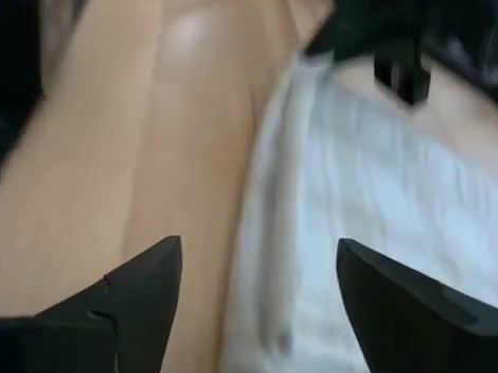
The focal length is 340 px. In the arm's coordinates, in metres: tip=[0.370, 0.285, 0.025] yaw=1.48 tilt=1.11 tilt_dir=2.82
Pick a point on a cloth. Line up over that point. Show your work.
Cloth: pixel (353, 179)
Going straight down, the gripper lands at: (213, 294)
Gap right in the image ≈ 0.100 m
Gap up in the image ≈ 0.101 m
Image right, in the arm's axes = (cos(yaw), sin(yaw)) = (cos(1.48), sin(1.48)) = (0.091, 0.996)
Image up, in the arm's axes = (-sin(yaw), cos(yaw)) = (-0.996, 0.091)
Move = gap right * image right + gap up * image up = 0.100 * (0.091, 0.996) + 0.101 * (-0.996, 0.091) = (-0.091, 0.109) m
New position = tip + move = (0.370, 0.285) + (-0.091, 0.109) = (0.279, 0.394) m
Distance to move = sqrt((-0.091)^2 + 0.109^2) = 0.142 m
Lined up to begin with (within 0.02 m)? 0.142 >= 0.02, so no
